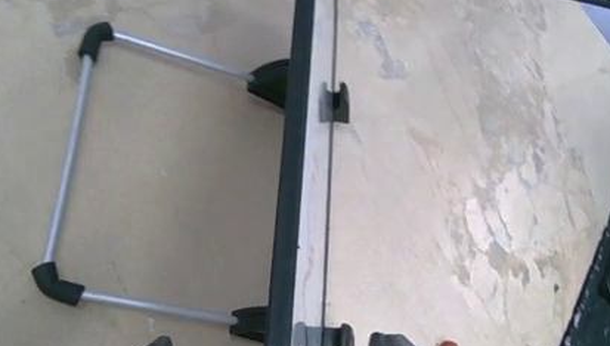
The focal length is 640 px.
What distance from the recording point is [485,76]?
0.579 meters

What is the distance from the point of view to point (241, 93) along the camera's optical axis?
0.410 m

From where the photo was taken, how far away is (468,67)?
22.36 inches

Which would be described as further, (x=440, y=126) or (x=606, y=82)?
(x=606, y=82)

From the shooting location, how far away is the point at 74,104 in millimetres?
345

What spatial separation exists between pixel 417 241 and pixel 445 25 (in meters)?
0.224

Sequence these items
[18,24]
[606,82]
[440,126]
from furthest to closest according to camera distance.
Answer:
[606,82], [440,126], [18,24]

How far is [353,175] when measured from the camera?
438mm

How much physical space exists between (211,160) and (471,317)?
216 mm

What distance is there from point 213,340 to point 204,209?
74 millimetres

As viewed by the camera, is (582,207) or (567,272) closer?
(567,272)

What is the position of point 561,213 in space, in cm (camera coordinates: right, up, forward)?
(22.9, -3.6, 55.8)

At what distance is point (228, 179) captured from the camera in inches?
14.80

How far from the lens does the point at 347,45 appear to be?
490 millimetres

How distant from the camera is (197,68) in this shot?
0.399 metres

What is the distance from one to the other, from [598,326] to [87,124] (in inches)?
16.87

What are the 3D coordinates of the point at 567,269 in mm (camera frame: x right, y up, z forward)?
(225, -82, 530)

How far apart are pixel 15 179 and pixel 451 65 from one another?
374 millimetres

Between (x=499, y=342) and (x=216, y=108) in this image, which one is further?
(x=499, y=342)

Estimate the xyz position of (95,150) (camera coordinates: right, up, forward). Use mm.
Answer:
(-110, 11, 339)

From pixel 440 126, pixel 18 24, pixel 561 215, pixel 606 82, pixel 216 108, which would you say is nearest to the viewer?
pixel 18 24

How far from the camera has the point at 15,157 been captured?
315mm

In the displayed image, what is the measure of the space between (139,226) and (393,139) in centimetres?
21.4
